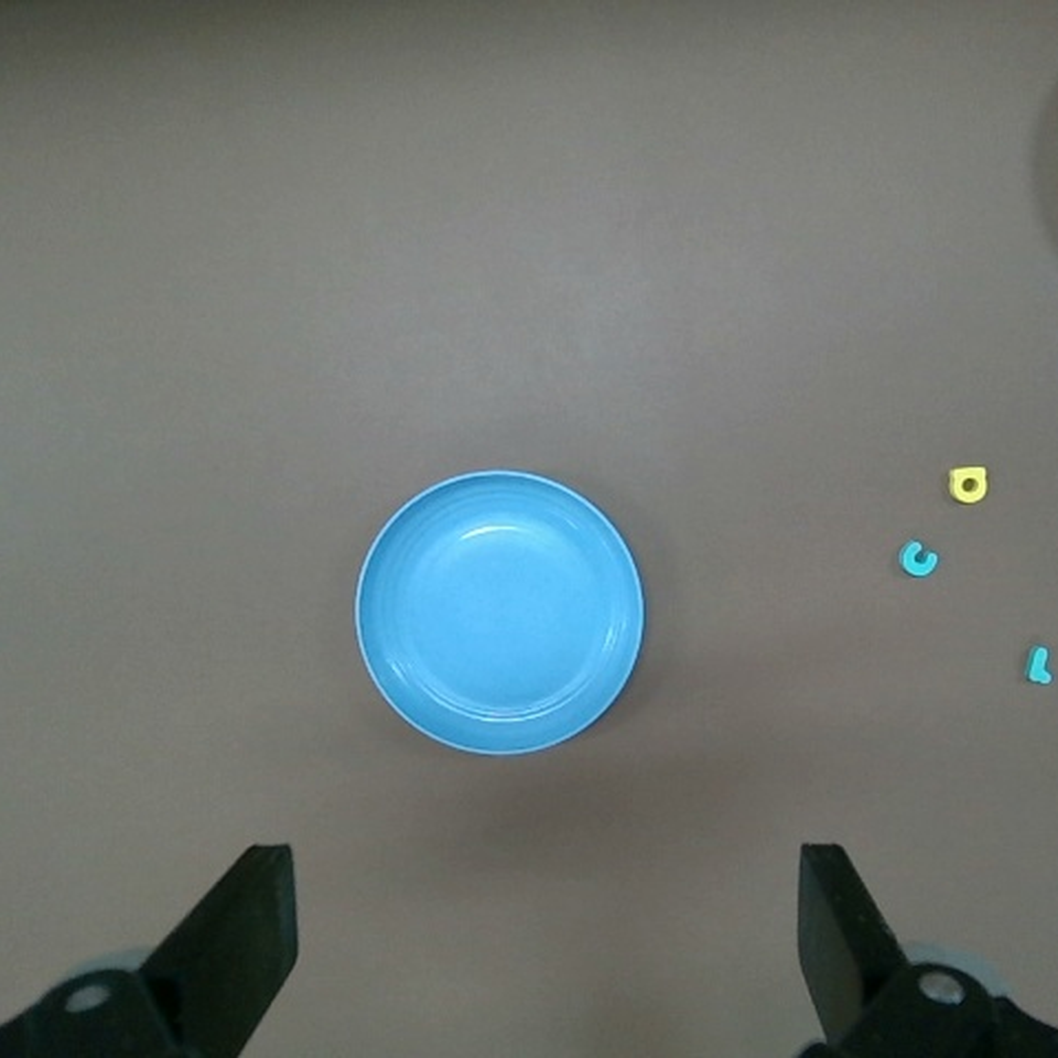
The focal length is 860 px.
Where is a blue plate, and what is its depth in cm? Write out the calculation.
Pixel: (497, 585)
Edges: (358, 612), (642, 612)
Size in the image = 642 - 358 = 284 px
True size ≈ 19.6 cm
Depth = focal length × true size / size in the image = 860 × 19.6 / 284 = 59.4 cm
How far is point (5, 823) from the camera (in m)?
0.617
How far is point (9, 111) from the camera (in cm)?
57.2
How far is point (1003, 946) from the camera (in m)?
0.645
